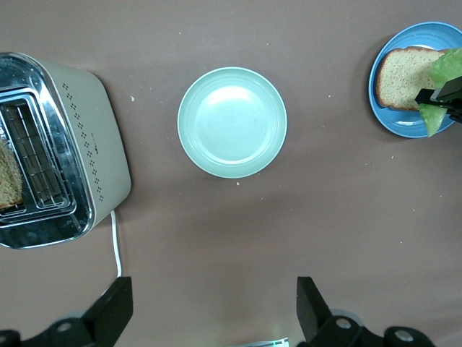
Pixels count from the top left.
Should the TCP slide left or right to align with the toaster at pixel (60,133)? My answer: left.
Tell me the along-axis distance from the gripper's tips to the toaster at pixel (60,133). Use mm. Roughly 191 millimetres.
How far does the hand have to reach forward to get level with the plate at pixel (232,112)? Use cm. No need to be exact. Approximately 37 centimetres.
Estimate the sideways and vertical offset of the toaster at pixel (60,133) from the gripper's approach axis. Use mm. Shift 206 millimetres left and 100 millimetres up.
